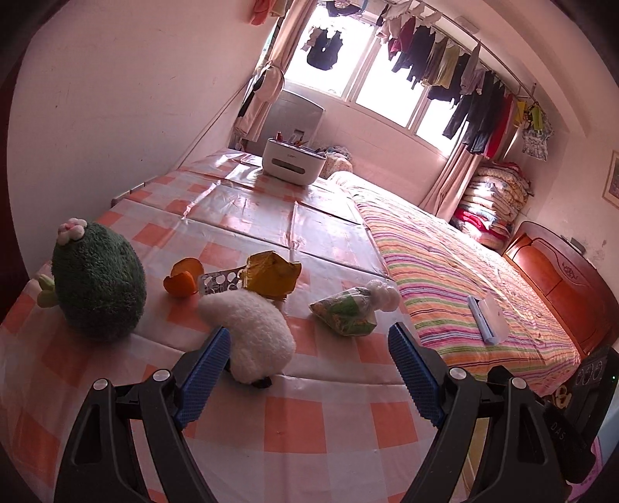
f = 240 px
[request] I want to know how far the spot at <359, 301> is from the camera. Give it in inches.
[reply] 11.2 in.
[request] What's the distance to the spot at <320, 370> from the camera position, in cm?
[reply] About 23.8 cm.
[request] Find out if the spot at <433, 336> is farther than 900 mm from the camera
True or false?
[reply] False
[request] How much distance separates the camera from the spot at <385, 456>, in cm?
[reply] The depth is 16.7 cm.
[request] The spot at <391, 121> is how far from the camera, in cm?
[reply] 224.6 cm from the camera.
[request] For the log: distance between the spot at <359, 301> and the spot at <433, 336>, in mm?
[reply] Approximately 212 mm.
